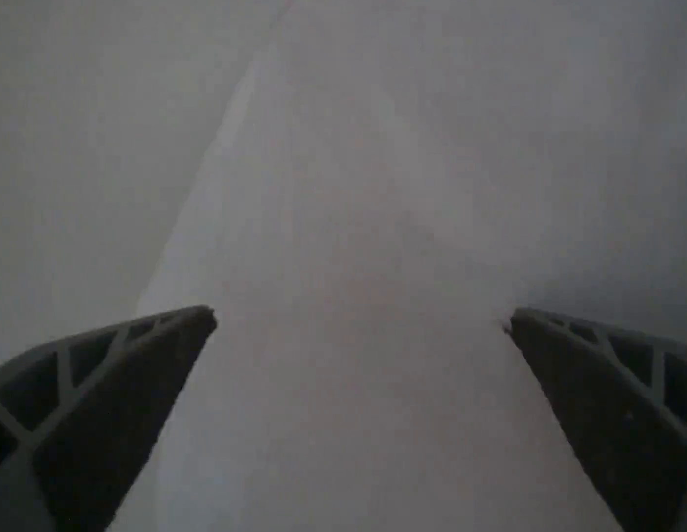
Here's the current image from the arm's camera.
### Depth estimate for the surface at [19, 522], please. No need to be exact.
roughly 0.06 m

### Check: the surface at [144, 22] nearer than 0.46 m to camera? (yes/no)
yes

